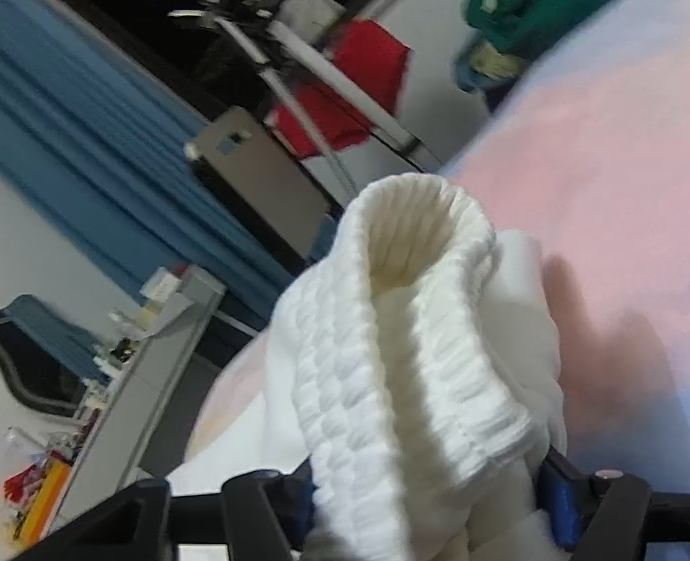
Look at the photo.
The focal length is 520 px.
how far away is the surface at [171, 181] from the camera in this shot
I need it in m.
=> ~1.95 m
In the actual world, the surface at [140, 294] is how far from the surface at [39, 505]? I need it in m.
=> ~1.21 m
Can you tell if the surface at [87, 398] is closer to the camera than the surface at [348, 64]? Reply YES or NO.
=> NO
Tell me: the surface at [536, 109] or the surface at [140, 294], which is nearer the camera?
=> The surface at [536, 109]
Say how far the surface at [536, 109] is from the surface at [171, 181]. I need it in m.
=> ~1.73 m
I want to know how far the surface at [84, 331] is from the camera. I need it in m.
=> ~1.98 m
